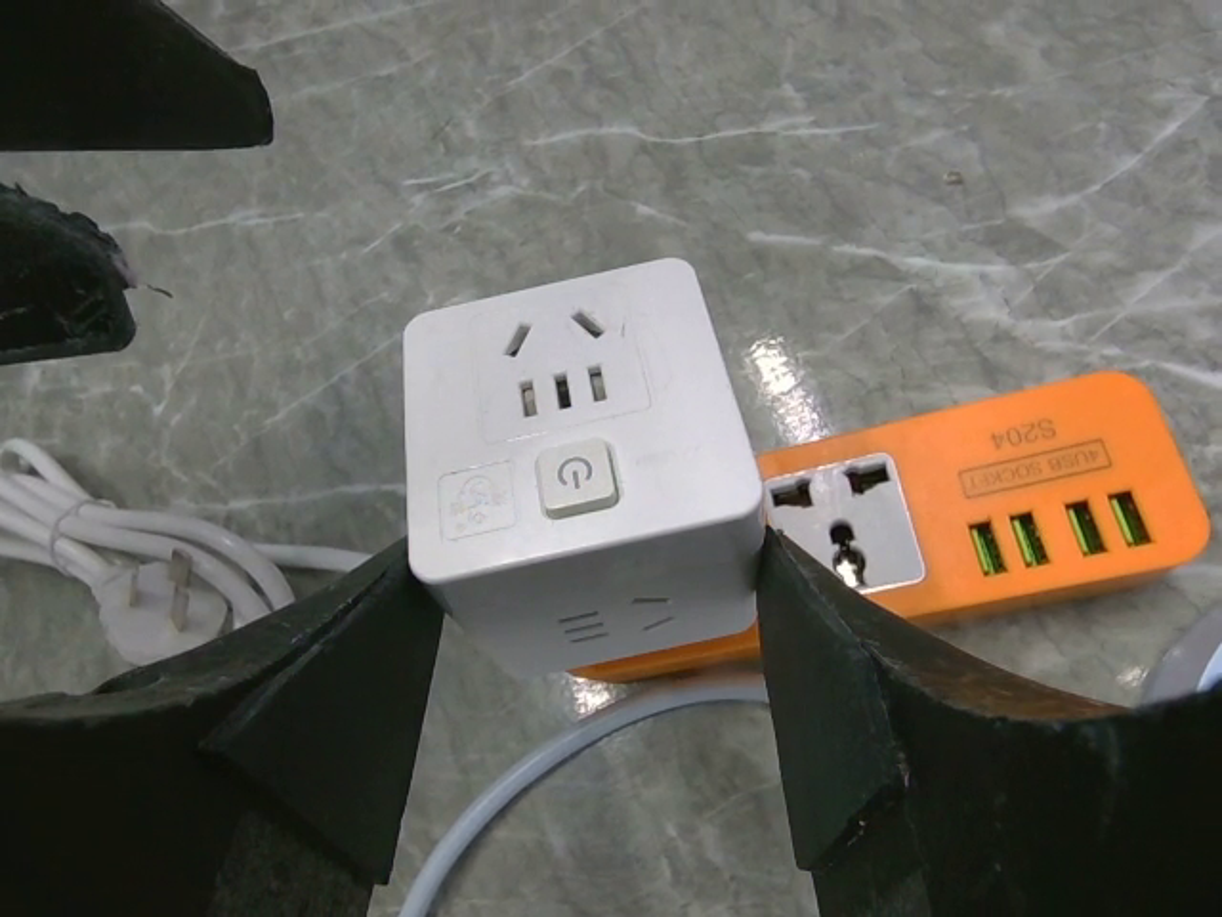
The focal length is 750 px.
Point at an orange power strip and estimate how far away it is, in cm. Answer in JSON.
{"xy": [1051, 491], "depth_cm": 17.6}
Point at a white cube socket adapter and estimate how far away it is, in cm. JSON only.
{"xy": [587, 491], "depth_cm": 12.1}
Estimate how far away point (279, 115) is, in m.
0.35
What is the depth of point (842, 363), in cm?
23.3
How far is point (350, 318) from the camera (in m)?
0.30
